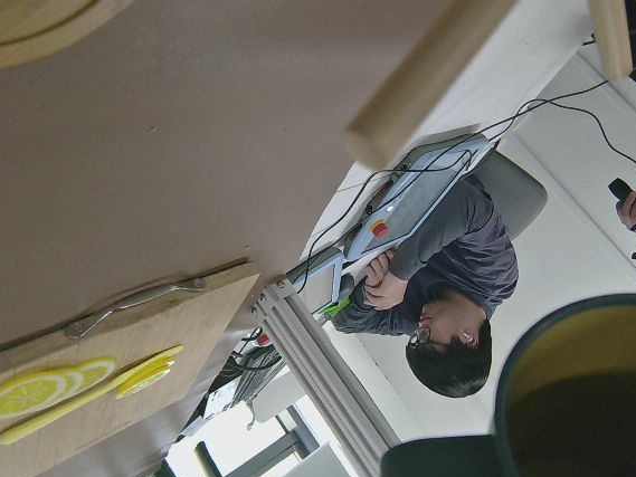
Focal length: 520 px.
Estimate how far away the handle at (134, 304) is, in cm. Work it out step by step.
True span ≈ 11.7 cm
Opposite edges: (64, 332), (202, 279)
Span in pixels = √((202 − 64)² + (332 − 279)²) = 148 px
Distance = focal length × true span ÷ span in pixels = 520 × 11.7 ÷ 148 = 41.1 cm
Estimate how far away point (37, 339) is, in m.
0.377
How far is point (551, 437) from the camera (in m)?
0.167
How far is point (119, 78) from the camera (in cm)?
23.5
